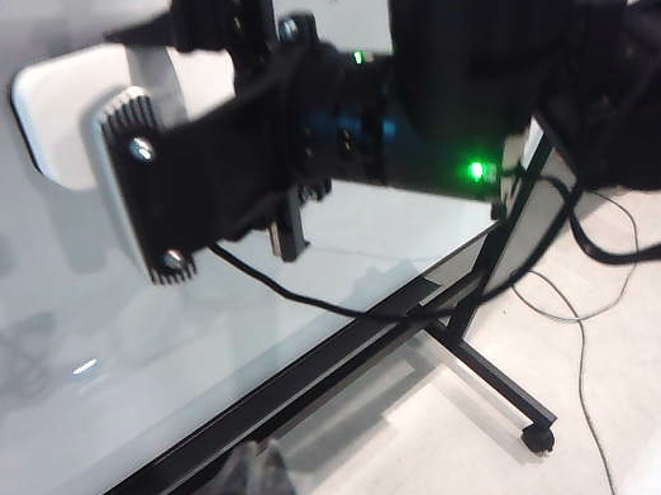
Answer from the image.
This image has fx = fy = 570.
[request] What is the forward (approach-axis) distance from the jaw tips to the glossy pale grey whiteboard @ (22, 291)?
[reply] Depth-wise, along the approach, the glossy pale grey whiteboard @ (22, 291) lies in front of the fingers by 9.3 inches.
[request] Align with the glossy pale grey whiteboard @ (22, 291): left or right?
[reply] The side of the gripper that the glossy pale grey whiteboard @ (22, 291) is on is the left.
